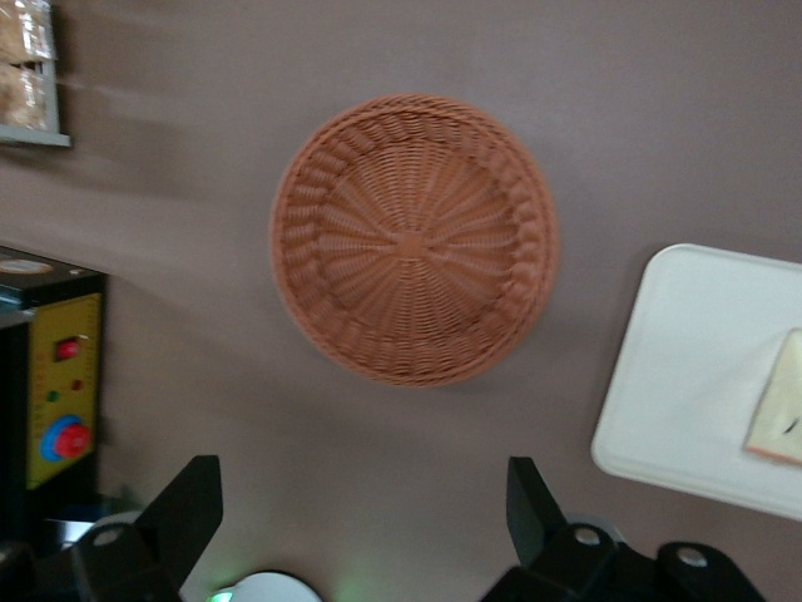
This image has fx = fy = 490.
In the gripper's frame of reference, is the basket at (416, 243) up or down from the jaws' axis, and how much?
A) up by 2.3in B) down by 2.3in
A
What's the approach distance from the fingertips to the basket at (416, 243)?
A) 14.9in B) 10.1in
A
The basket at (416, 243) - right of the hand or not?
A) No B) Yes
B
